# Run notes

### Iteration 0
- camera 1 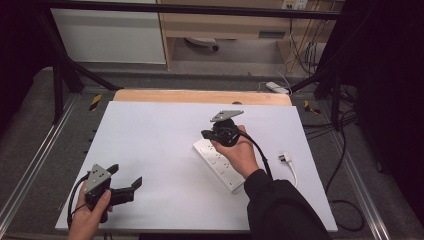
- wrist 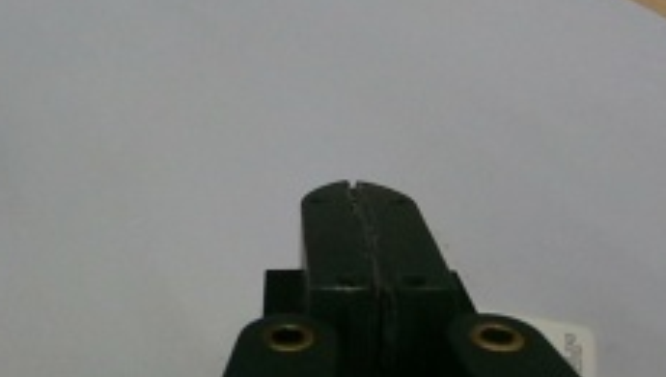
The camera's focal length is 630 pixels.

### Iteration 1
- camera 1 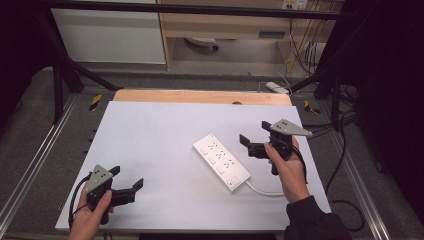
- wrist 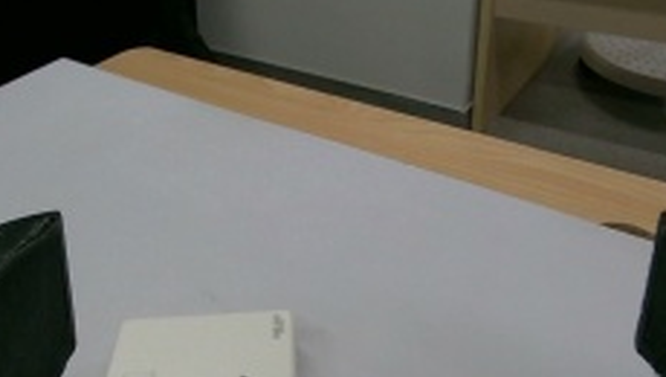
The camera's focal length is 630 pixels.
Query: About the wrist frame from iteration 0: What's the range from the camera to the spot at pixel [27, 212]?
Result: 9.9 inches.
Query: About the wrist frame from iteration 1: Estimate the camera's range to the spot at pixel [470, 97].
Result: 64.7 inches.
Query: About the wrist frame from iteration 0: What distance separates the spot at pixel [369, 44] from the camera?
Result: 12.1 inches.
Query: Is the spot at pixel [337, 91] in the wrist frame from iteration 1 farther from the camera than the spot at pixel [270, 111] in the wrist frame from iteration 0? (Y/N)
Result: Y.
